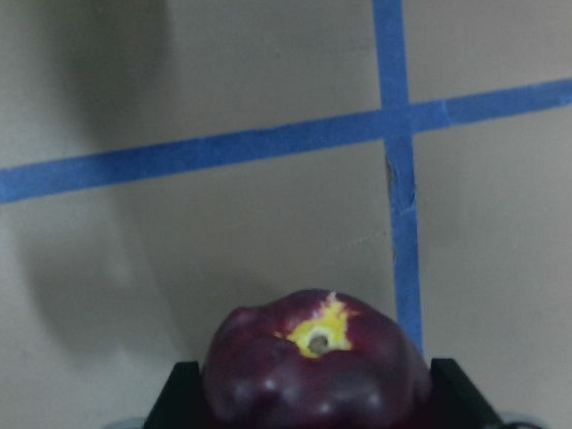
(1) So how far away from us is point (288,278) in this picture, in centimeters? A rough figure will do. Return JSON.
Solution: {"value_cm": 17}
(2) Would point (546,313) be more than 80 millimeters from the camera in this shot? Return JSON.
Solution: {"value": true}
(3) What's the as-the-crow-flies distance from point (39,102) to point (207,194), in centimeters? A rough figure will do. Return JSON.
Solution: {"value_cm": 5}
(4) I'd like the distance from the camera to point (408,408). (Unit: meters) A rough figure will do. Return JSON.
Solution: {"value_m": 0.13}
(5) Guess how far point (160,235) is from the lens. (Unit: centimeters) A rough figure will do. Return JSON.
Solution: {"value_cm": 15}
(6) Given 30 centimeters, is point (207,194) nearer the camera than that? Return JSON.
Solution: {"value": true}
